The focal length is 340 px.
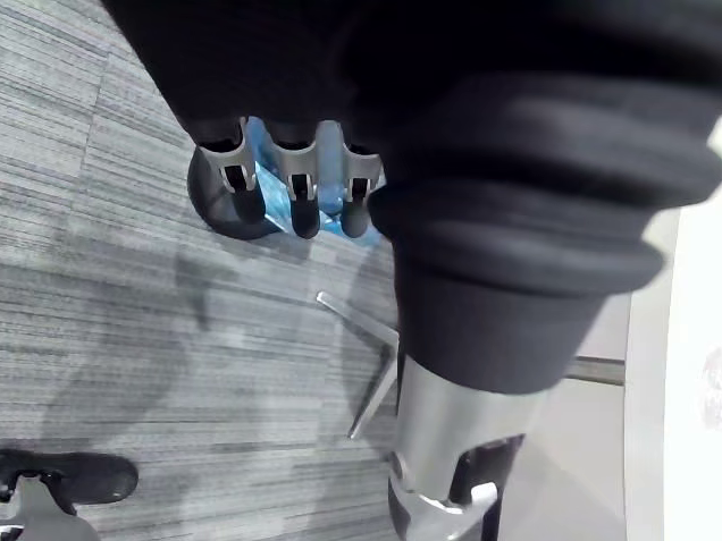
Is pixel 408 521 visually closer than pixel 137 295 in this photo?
Yes

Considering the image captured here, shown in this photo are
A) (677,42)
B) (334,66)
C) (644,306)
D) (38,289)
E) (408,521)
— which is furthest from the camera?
(38,289)

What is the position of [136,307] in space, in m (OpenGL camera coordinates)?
(-0.324, -0.055, -0.510)

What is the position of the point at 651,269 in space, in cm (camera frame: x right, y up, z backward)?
(5.8, 0.0, -6.8)

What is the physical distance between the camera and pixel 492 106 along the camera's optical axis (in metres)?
0.050

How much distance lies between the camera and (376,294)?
0.755 m

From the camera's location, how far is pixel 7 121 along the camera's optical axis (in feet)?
1.439

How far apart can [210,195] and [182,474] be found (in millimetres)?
433

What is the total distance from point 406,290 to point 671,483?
226mm

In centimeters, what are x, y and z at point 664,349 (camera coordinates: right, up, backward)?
(17.6, -4.6, -19.4)

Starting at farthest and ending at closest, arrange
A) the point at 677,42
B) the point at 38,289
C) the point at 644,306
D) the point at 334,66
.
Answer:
the point at 38,289 > the point at 644,306 > the point at 334,66 > the point at 677,42

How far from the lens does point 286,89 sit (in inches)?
2.91

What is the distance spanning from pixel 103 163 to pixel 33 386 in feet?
1.000

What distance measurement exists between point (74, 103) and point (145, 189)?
13.1cm

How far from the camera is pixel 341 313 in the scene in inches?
27.52

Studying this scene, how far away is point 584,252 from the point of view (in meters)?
0.057

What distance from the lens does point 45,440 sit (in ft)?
1.483

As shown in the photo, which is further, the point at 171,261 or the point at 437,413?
the point at 171,261

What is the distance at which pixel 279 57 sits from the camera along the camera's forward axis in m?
0.065

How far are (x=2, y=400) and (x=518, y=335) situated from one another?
0.617 meters

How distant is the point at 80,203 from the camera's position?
18.80 inches

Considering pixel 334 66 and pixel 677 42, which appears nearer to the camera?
pixel 677 42

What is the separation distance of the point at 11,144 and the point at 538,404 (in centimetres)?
62.6
